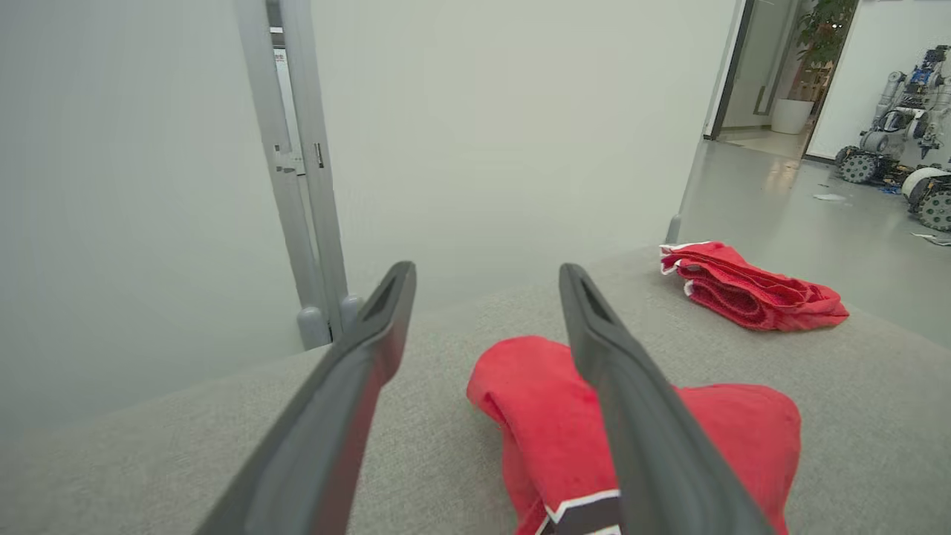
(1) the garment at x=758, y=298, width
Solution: Approx. 6.1 cm.
